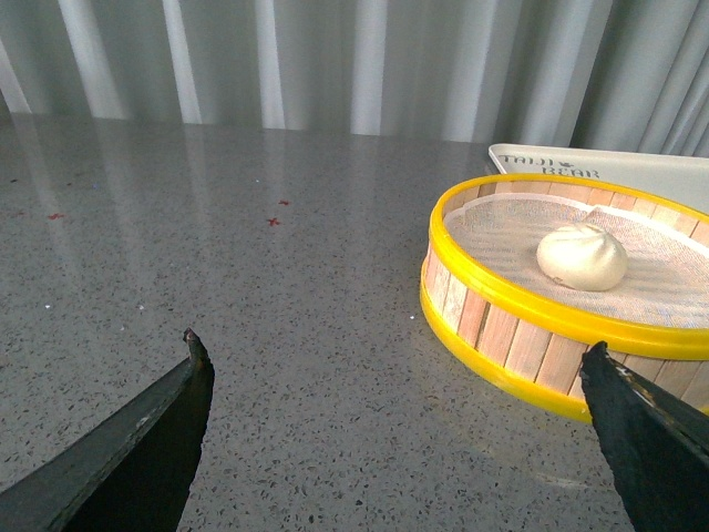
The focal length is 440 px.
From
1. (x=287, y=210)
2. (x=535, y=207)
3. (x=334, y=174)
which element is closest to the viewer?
(x=535, y=207)

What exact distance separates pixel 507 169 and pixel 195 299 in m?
0.474

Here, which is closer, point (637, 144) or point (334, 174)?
point (334, 174)

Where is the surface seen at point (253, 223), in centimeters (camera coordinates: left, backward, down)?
(9.8, -43.3, -4.8)

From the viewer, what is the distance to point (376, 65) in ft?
2.163

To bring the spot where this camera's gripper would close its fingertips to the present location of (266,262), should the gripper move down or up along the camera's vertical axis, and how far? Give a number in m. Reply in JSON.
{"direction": "up", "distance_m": 0.030}

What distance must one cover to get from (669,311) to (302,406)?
243 mm

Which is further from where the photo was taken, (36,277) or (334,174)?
(334,174)

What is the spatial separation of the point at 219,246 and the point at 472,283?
0.765ft

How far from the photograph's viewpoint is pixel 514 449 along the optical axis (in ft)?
0.728

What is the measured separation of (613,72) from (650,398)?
749 millimetres

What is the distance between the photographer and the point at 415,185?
21.51 inches

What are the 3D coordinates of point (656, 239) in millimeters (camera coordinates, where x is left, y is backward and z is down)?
(-246, -357, -27)

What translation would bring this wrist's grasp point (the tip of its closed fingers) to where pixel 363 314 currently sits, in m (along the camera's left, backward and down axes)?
(0.002, -0.212, 0.008)

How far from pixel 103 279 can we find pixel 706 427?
14.34 inches

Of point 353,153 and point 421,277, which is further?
point 353,153

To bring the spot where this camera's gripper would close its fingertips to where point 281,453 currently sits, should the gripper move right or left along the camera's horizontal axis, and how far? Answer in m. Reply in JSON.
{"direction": "left", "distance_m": 0.044}

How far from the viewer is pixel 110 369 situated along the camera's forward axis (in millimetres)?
257

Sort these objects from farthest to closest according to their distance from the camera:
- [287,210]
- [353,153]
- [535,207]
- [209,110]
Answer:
[209,110] → [353,153] → [287,210] → [535,207]

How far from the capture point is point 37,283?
0.329 m

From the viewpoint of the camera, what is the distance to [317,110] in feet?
2.363

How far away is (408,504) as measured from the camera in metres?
0.195

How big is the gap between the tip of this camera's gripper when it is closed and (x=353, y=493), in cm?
12.5

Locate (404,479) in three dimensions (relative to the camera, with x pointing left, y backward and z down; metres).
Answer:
(-0.024, -0.206, 0.096)

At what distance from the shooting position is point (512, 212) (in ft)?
1.273

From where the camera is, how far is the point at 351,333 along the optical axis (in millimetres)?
295

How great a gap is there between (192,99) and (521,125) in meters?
0.540
